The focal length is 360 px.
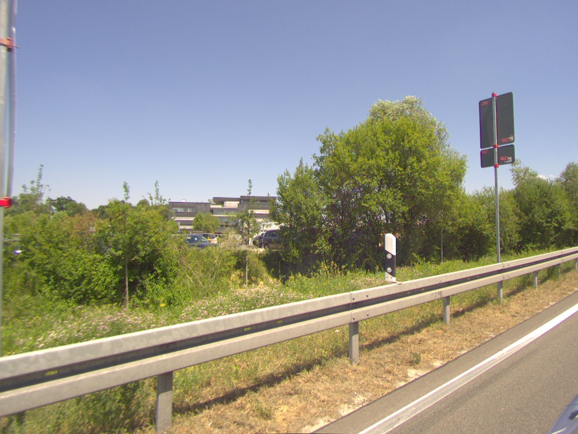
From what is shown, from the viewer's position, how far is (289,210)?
18.1 metres

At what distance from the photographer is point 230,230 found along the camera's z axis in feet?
60.4

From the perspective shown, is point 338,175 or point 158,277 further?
point 338,175

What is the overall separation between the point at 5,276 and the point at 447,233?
2623 centimetres

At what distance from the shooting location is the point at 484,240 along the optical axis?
3080 centimetres

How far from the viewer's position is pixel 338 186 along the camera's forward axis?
18235 millimetres

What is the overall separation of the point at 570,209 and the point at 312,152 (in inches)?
1285

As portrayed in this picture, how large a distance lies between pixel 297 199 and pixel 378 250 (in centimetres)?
783

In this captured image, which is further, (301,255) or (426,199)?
(426,199)

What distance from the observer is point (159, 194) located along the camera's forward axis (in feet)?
98.2

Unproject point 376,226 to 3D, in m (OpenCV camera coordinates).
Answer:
(5.28, 0.52, 21.38)

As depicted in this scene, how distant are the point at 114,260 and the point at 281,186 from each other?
26.6 feet

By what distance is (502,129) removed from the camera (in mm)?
6365

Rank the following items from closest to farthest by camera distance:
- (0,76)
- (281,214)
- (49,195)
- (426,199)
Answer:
(0,76), (281,214), (426,199), (49,195)

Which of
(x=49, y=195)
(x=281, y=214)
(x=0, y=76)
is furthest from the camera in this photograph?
(x=49, y=195)

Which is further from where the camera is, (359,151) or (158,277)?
(359,151)

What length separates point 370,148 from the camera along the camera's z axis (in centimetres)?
1814

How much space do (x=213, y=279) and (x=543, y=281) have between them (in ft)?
38.4

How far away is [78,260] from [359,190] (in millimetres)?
14731

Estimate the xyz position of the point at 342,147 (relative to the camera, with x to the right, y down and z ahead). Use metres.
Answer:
(2.87, -3.59, 19.02)

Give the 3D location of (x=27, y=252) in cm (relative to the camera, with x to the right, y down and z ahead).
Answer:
(-847, 111, 1200)

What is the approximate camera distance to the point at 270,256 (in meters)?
19.7

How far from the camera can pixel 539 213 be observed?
3396cm
